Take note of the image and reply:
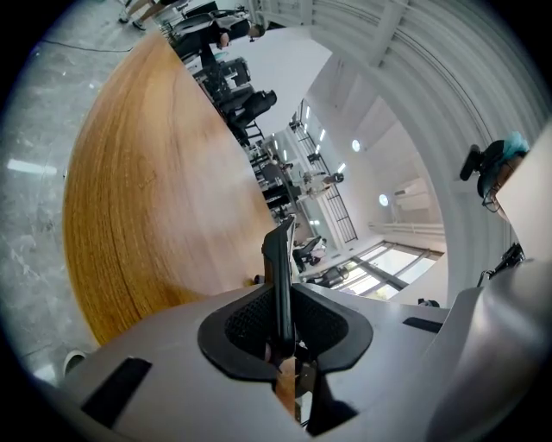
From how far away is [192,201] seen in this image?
0.541ft

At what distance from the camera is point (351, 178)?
18.206 ft

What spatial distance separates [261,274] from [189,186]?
0.251 meters

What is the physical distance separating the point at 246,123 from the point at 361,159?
18.030 ft

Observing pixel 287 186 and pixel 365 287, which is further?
pixel 365 287

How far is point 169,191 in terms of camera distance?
0.125 metres

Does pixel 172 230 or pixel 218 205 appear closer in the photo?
pixel 172 230

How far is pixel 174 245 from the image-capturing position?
0.359 feet

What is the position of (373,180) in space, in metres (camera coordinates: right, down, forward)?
(4.297, -1.769, 5.086)

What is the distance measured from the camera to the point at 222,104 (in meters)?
2.240

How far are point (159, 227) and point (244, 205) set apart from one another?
0.322 m

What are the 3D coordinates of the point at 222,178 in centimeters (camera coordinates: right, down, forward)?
(-14.8, -10.6, 31.1)

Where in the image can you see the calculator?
(280, 277)

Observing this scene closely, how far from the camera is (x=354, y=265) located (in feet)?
15.269

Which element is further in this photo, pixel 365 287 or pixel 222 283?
pixel 365 287

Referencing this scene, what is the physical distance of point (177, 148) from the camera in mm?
158

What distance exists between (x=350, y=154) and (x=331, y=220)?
3.242m

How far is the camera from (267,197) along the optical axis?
6.019 feet
